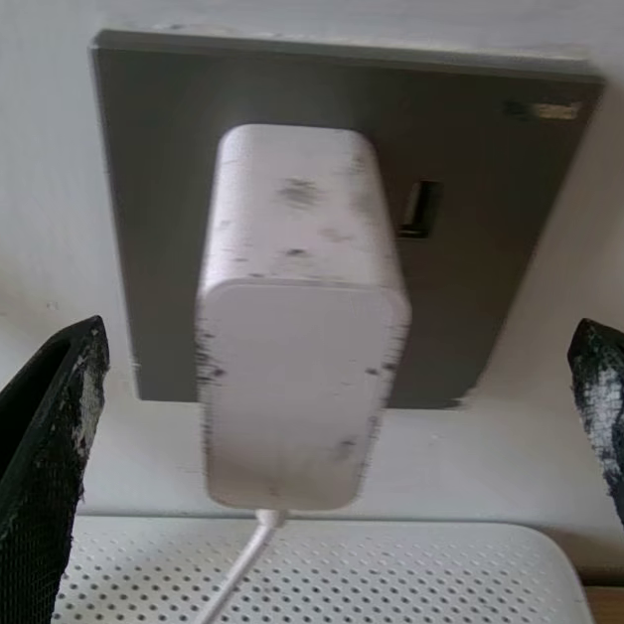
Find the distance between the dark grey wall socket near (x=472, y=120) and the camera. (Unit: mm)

115

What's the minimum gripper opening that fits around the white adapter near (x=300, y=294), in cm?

3.0

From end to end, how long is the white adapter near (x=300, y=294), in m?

0.069

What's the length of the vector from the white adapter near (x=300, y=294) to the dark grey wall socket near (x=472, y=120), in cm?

5.4

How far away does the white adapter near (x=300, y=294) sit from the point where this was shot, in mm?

89

